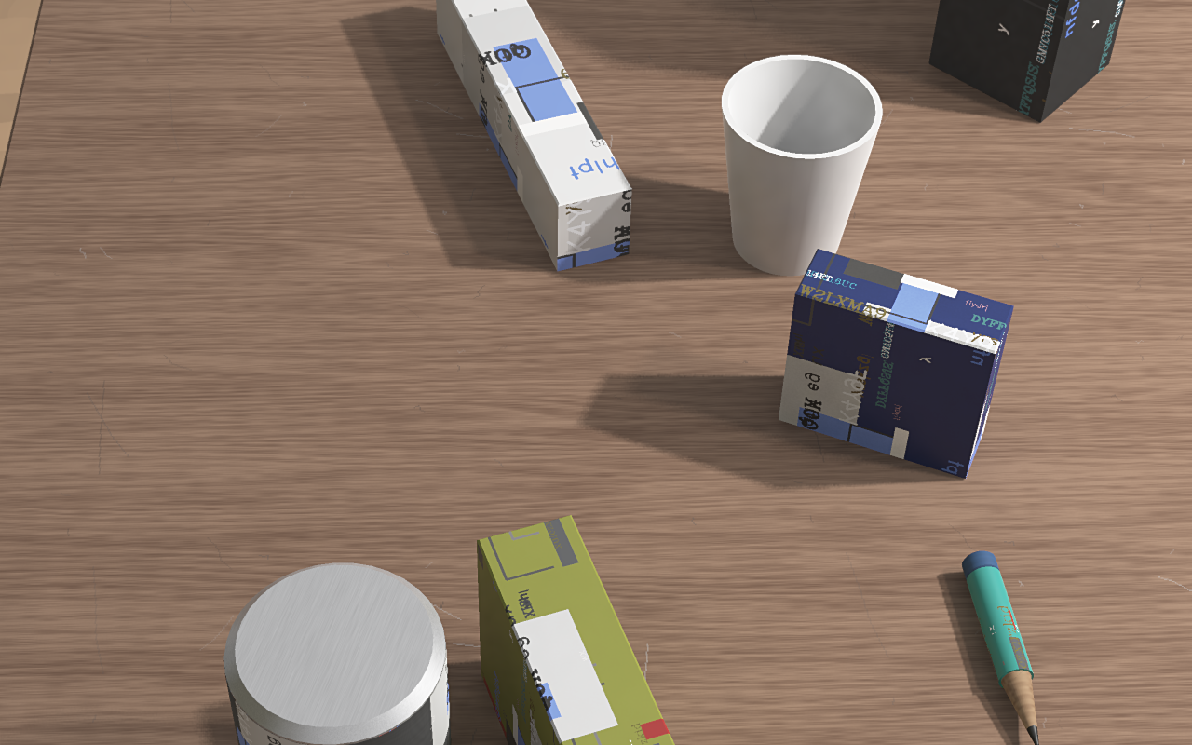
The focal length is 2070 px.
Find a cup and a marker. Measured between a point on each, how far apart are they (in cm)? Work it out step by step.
Cup: pixel (792, 186), depth ≈ 92.1 cm
Marker: pixel (1002, 635), depth ≈ 81.8 cm
Offset across the image ≈ 20.0 cm
Depth offset = 92.1 - 81.8 = 10.3 cm
Total distance = sqrt(offset across the image^2 + depth offset^2) = sqrt(20.0^2 + 10.3^2) = 22.5 cm
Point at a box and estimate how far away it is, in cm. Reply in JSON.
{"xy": [539, 128], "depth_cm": 97.5}
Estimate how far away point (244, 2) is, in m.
1.11
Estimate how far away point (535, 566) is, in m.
0.74
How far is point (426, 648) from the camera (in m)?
0.69
